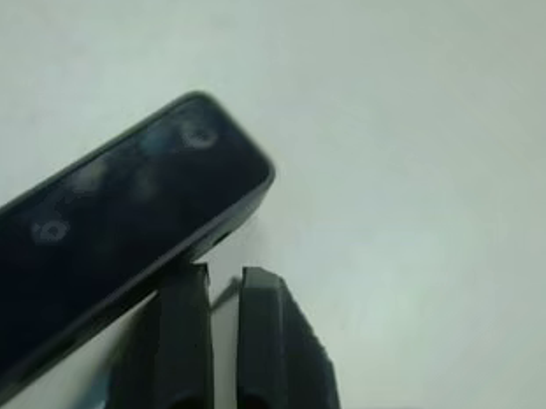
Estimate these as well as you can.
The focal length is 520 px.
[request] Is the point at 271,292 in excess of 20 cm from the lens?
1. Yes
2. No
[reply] 2. No
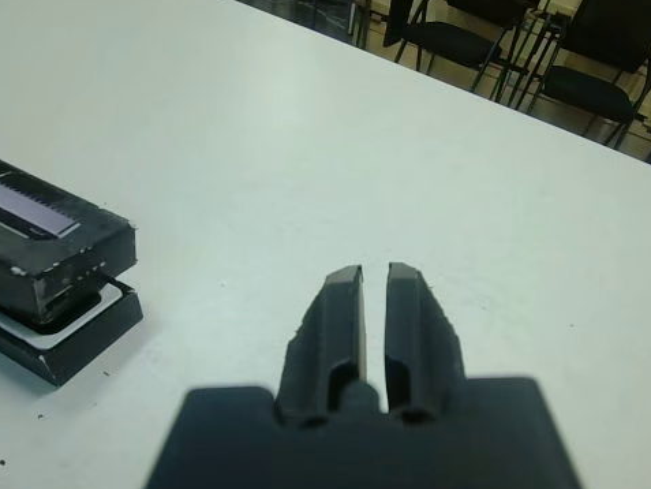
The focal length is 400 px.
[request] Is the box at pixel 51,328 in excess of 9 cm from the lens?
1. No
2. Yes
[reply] 2. Yes
